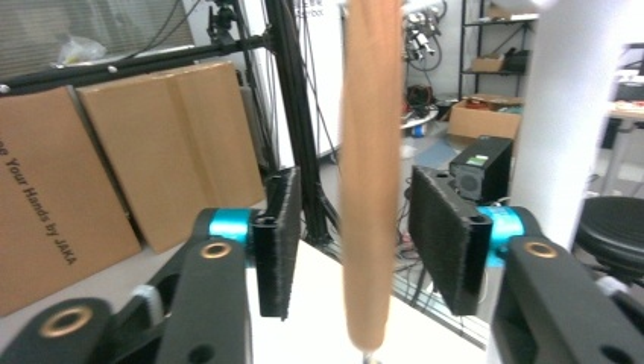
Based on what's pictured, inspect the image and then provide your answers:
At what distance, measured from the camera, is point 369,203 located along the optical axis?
8.9 centimetres

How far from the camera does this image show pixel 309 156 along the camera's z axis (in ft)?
4.72

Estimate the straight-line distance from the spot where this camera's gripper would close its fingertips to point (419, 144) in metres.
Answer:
2.81

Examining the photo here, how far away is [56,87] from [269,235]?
3.652 feet

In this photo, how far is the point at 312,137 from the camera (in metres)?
1.42

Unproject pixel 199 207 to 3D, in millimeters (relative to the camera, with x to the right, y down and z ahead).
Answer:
(-703, 149, 1896)

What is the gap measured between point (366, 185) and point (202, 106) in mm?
1850

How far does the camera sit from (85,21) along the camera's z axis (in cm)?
210.9

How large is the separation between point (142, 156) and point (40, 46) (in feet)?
3.73

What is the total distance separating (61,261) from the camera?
1.58 metres

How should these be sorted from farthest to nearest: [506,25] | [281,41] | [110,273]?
[506,25] → [110,273] → [281,41]

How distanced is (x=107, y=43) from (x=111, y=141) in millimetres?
1128

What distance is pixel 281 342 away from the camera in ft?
1.55

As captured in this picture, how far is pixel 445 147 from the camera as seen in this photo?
2642 mm

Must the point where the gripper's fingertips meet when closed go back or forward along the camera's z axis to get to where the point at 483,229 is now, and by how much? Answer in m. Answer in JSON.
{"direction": "back", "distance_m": 0.042}

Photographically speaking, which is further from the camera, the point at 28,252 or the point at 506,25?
the point at 506,25

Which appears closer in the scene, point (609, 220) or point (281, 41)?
point (609, 220)

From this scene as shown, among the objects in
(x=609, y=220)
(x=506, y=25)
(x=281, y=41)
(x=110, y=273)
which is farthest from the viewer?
(x=506, y=25)

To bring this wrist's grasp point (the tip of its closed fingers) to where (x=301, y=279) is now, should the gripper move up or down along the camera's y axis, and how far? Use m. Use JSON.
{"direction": "down", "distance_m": 0.167}

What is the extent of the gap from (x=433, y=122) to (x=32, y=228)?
10.093 ft

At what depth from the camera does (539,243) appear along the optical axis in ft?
0.22

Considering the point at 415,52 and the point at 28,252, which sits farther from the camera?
the point at 415,52

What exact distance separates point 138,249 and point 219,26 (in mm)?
1304

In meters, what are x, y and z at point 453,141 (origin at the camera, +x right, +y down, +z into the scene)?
(1.092, -0.328, 2.739)

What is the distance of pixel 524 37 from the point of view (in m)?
2.98

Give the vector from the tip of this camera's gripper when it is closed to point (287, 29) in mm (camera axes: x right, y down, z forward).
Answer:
(-137, -578, 1124)

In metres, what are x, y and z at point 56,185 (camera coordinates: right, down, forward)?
(-1.202, 0.021, 1.484)
